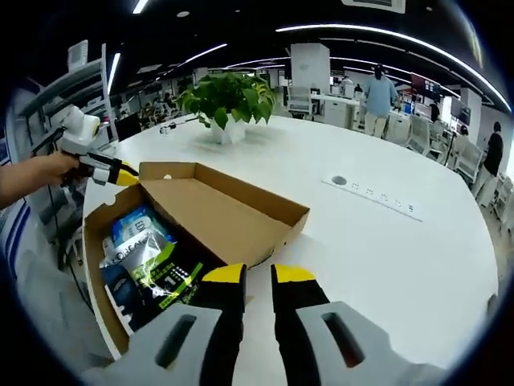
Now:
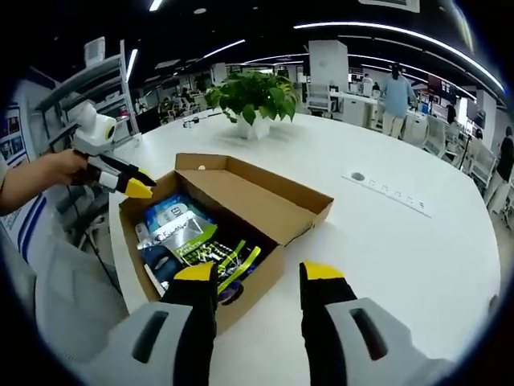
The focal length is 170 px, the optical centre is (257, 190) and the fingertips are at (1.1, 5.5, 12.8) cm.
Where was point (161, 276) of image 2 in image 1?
[119, 299]
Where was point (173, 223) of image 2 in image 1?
[134, 240]
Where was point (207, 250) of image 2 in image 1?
[163, 272]
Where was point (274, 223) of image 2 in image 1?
[241, 241]
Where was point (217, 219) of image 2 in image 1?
[177, 237]
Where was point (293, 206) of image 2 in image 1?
[265, 218]
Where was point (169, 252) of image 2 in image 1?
[126, 273]
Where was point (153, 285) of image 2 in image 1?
[113, 308]
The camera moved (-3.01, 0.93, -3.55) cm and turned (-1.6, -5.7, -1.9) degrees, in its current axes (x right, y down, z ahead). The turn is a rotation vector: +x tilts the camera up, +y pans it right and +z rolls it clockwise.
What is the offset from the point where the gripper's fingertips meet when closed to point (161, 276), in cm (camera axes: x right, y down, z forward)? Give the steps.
In image 1: (119, 299)
Lens distortion: too large to triangulate
Estimated depth ≈ 16.6 cm
Right of the camera ≈ -11.9 cm
Down from the camera ≈ 10.7 cm
From the fingertips = (right, down, depth) − fingertips = (-11.9, 10.7, 16.6) − (1.1, 5.5, 12.8) = (-13.0, 5.2, 3.8) cm
Between the fingers? no
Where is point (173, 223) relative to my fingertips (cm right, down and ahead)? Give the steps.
In image 1: (134, 240)
Lens distortion: too large to triangulate
Estimated depth ≈ 25.5 cm
Right of the camera ≈ -14.0 cm
Down from the camera ≈ 5.7 cm
From the fingertips = (right, down, depth) − fingertips = (-14.0, 5.7, 25.5) − (1.1, 5.5, 12.8) = (-15.1, 0.2, 12.7) cm
Between the fingers? no
